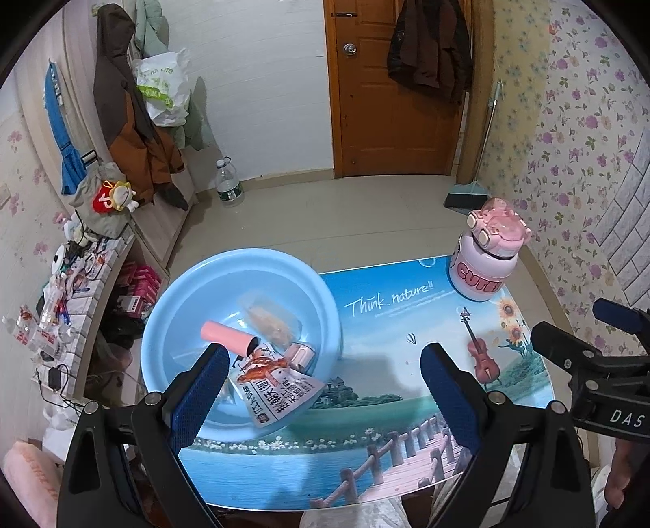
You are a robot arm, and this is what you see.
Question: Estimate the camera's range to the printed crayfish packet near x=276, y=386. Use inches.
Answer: 9.2 in

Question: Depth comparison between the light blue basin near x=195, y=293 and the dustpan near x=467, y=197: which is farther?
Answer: the dustpan

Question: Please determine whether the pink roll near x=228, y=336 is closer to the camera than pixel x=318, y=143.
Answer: yes

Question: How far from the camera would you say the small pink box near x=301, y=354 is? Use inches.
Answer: 11.7 in

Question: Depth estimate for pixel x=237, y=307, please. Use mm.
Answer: 366 mm

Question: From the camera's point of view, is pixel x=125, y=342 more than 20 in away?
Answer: yes

